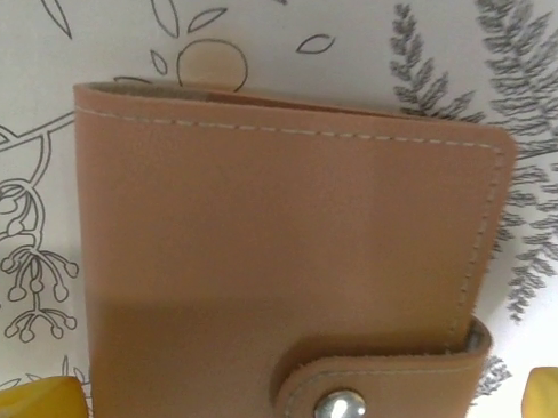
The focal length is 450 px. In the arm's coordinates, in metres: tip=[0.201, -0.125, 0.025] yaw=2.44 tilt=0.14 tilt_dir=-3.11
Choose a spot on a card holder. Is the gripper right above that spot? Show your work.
Card holder: at (287, 252)
Going straight down, the gripper lands at: (304, 394)
Gap right in the image ≈ -0.003 m
Gap up in the image ≈ 0.036 m
Image right, in the arm's axes = (cos(yaw), sin(yaw)) = (cos(2.44), sin(2.44)) = (-0.764, 0.645)
Image up, in the arm's axes = (-sin(yaw), cos(yaw)) = (-0.645, -0.764)
Move = gap right * image right + gap up * image up = -0.003 * (-0.764, 0.645) + 0.036 * (-0.645, -0.764) = (-0.021, -0.029) m
Target = tip + move = (0.201, -0.125) + (-0.021, -0.029) = (0.180, -0.154) m
Length of the move = sqrt((-0.021)^2 + (-0.029)^2) = 0.036 m
Lined up (within 0.02 m)? 0.036 >= 0.02, so no
